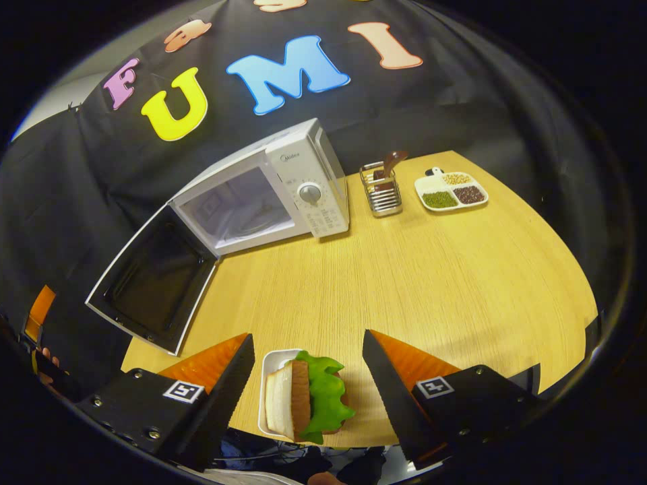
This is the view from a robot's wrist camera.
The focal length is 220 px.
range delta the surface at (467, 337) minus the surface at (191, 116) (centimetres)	-34.1
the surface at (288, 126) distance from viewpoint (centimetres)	62.1
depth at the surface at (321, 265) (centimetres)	41.2
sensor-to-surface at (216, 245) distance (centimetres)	54.3
